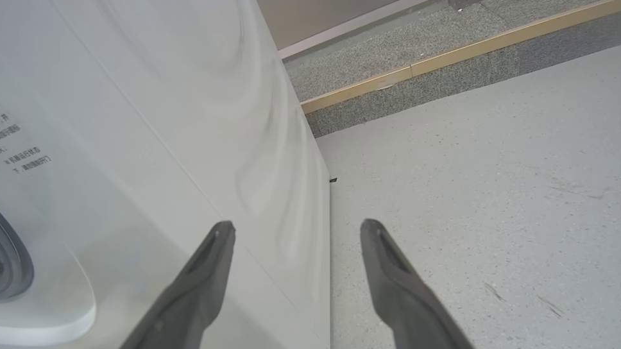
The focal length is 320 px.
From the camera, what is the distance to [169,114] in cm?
22.4

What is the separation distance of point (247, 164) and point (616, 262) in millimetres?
506

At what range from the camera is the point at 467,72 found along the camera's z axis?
0.782 m

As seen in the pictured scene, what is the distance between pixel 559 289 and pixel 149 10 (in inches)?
22.30

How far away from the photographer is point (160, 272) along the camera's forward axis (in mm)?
230

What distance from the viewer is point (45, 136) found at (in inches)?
5.92

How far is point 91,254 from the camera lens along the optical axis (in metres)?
0.217

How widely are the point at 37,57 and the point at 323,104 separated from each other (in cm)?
70.6

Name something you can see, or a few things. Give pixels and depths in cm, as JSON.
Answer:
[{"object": "raised kerb", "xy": [466, 37], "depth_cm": 77.1}]

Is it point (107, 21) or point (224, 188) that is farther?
point (224, 188)

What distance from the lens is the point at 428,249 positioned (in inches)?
21.04

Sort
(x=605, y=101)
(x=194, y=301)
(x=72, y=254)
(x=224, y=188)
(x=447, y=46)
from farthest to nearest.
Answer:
(x=447, y=46) > (x=605, y=101) > (x=224, y=188) > (x=72, y=254) > (x=194, y=301)

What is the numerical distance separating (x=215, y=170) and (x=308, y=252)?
0.231 m

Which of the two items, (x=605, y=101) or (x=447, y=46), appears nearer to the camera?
(x=605, y=101)

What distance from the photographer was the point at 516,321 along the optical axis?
1.355 ft

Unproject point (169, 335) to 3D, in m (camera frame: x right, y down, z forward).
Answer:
(-0.030, 0.034, 0.064)

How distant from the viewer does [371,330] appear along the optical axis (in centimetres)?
46.6

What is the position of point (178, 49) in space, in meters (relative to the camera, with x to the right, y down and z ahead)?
(-0.109, -0.102, 0.255)
